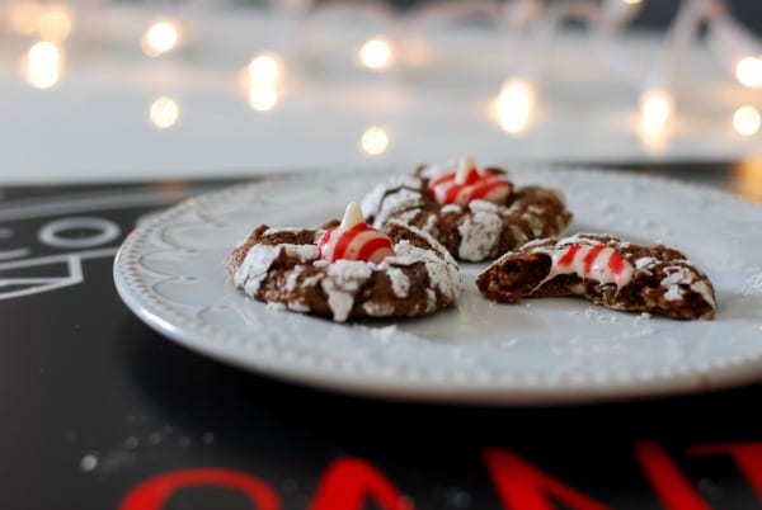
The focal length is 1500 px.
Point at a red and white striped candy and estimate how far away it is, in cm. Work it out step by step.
Position in the image: (592, 264)
Opposite edges: (553, 259), (634, 270)
Apparent size = √((634 − 553)² + (270 − 259)²) = 82 px
Actual size ≈ 2.1 cm
Depth = focal length × actual size / apparent size = 1500 × 2.1 / 82 = 38.4 cm
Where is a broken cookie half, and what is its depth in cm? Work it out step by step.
Position in the image: (601, 277)
Opposite edges: (481, 272), (713, 287)
Apparent size = √((713 − 481)² + (287 − 272)²) = 232 px
Actual size ≈ 6.0 cm
Depth = focal length × actual size / apparent size = 1500 × 6.0 / 232 = 38.8 cm
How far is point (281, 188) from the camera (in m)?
0.448
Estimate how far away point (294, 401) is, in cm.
35.3
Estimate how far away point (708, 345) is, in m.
0.358
